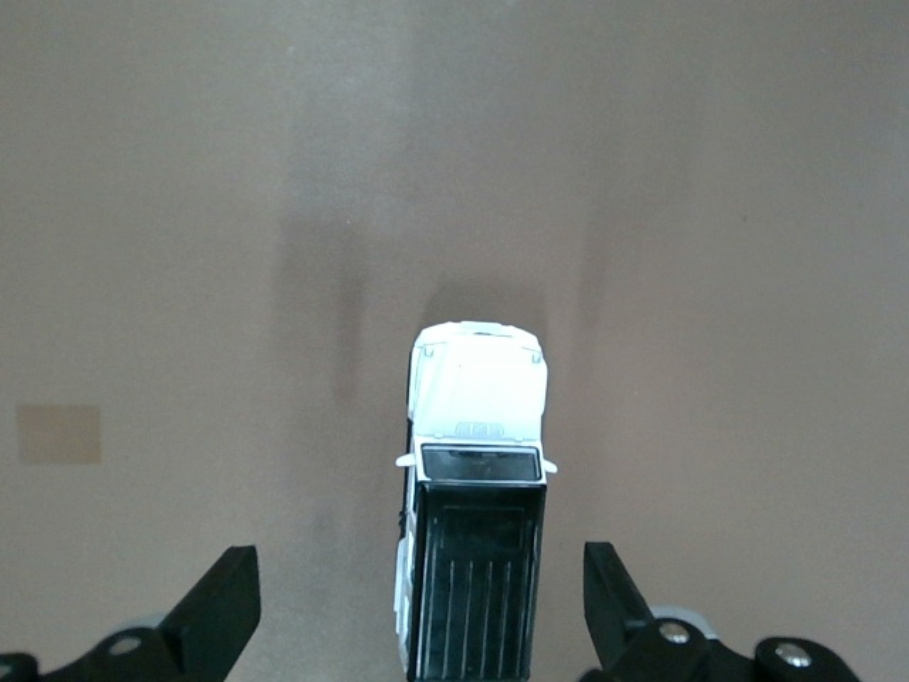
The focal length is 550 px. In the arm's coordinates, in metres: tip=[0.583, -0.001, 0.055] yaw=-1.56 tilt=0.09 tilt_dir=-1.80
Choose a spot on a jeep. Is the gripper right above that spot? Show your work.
Jeep: pixel (472, 498)
Spot straight below the gripper: (423, 539)
Gap right in the picture ≈ 0.016 m
Gap up in the picture ≈ 0.013 m
Picture right, in the arm's axes = (cos(yaw), sin(yaw)) = (cos(-1.56), sin(-1.56)) = (0.011, -1.000)
Picture up, in the arm's axes = (-sin(yaw), cos(yaw)) = (1.000, 0.011)
Move = gap right × picture right + gap up × picture up = 0.016 × (0.011, -1.000) + 0.013 × (1.000, 0.011) = (0.013, -0.016) m
Goal = tip + move = (0.583, -0.001) + (0.013, -0.016) = (0.596, -0.017) m
Distance to move = √(0.013² + (-0.016)²) = 0.021 m
Lined up (within 0.02 m)? 0.021 ≥ 0.02, so no
